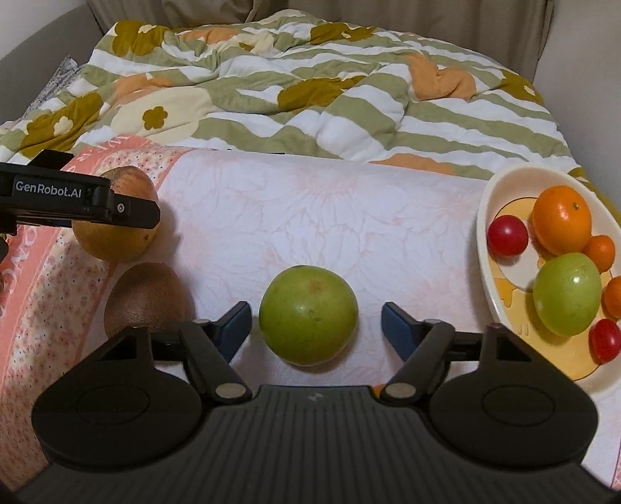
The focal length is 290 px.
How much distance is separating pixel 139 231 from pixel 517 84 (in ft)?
3.490

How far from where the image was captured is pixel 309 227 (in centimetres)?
20.7

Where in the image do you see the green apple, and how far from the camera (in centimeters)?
(309, 315), 13.1 centimeters

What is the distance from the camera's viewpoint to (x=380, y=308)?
0.570 ft

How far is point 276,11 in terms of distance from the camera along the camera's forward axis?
0.968 meters

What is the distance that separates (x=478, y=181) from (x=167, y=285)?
0.908 ft

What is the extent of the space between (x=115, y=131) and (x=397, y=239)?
71.1cm

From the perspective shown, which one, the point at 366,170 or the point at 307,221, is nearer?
the point at 307,221

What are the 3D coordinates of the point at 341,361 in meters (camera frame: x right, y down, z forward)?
(0.016, 0.072, 0.157)

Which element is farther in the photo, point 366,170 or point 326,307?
point 366,170

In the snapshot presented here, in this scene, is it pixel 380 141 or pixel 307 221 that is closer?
pixel 307 221

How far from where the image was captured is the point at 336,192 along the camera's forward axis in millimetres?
222

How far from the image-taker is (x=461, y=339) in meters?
0.082

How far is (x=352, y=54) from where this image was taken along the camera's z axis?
28.66 inches

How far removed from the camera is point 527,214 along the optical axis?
0.653 ft

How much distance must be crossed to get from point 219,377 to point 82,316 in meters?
0.195

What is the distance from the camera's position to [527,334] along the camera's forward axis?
5.91 inches

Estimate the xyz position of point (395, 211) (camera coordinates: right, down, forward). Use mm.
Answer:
(61, -20, 211)
